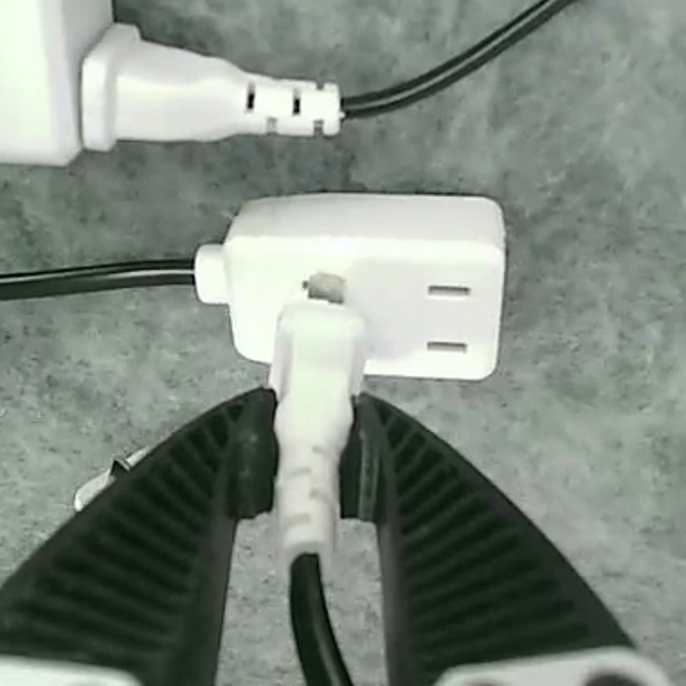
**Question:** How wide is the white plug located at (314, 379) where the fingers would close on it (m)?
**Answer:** Approximately 0.011 m.

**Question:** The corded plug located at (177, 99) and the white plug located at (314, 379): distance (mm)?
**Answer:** Approximately 48 mm.

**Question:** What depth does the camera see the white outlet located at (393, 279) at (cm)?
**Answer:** 13.9 cm from the camera.

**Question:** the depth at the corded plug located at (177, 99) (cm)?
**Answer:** About 12.3 cm.

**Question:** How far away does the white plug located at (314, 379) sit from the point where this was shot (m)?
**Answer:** Roughly 0.128 m from the viewpoint.

